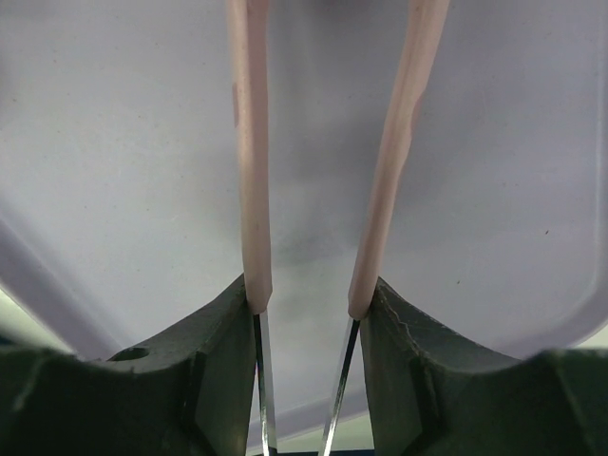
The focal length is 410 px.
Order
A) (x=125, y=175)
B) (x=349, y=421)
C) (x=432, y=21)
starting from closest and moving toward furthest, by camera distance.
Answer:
(x=432, y=21) → (x=125, y=175) → (x=349, y=421)

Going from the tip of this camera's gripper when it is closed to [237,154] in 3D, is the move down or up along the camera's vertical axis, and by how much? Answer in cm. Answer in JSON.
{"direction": "up", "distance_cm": 4.2}

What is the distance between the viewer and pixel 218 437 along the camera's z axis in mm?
76

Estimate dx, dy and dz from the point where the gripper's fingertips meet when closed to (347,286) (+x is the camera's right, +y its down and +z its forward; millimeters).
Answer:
(16, 7, 22)

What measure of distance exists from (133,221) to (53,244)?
1.22 inches

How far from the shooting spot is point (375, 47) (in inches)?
4.81

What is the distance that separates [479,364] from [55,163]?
0.442 ft

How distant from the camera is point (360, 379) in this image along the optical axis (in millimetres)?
205

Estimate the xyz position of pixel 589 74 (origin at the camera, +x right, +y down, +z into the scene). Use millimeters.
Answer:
(93, -50, 131)

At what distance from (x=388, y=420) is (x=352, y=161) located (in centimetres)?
8.5

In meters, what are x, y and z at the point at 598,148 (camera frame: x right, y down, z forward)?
(0.107, -0.029, 0.146)

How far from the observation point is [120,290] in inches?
6.40

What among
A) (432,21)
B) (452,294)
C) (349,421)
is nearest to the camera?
(432,21)

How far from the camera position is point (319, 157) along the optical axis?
140 mm

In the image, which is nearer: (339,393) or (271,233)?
(271,233)

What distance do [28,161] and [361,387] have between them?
0.568 ft

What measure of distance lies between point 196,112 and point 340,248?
7.3 cm

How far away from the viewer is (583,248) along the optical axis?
171mm

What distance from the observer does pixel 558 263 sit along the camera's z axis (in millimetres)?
174

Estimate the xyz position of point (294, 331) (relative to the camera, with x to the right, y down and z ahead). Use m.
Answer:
(-0.004, 0.046, 0.183)

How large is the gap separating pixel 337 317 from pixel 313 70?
0.105 m

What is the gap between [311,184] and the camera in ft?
0.476

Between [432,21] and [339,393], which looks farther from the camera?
[339,393]

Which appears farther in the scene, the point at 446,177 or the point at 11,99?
the point at 446,177

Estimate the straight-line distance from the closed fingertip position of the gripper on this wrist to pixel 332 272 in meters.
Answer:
0.020

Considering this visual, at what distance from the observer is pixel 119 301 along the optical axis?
16.6 cm

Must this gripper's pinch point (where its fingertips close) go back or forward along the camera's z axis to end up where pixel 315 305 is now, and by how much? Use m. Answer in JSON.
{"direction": "forward", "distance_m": 0.027}
